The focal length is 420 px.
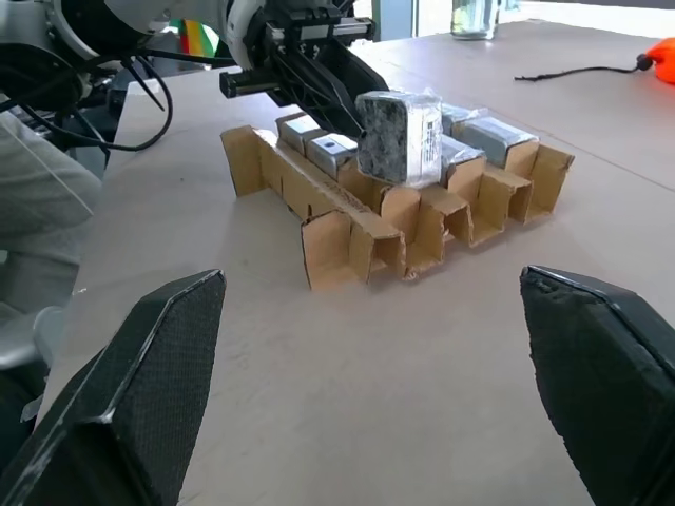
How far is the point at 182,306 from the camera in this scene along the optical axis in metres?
0.08

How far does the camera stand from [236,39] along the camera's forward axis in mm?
258

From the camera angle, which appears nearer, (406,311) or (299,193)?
(406,311)

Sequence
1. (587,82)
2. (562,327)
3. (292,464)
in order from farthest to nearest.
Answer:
(587,82)
(292,464)
(562,327)

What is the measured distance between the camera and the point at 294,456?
15.8cm

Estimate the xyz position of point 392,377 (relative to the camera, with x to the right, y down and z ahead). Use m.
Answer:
(0.027, 0.055, 0.183)

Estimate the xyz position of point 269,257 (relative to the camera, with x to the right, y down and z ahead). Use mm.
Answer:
(-40, 3, 268)

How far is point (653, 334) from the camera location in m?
0.06

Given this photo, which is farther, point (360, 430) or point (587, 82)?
point (587, 82)

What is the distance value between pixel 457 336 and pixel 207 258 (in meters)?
0.16

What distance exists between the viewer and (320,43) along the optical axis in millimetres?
254

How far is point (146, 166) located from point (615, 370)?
41.9 cm

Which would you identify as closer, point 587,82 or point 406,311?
point 406,311

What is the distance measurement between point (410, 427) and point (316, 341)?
2.46 inches

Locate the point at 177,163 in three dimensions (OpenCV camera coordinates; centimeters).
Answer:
(-14.9, -8.6, 40.0)

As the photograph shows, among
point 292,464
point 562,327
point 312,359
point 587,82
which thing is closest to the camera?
point 562,327

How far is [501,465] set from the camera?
0.471 ft

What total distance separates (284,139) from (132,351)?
10.80 inches

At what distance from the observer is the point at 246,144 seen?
1.051 feet

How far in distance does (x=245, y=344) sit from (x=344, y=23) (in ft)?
0.65

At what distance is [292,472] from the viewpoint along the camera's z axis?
0.500 feet

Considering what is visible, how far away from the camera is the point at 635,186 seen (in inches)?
11.69

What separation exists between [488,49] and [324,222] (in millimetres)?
632
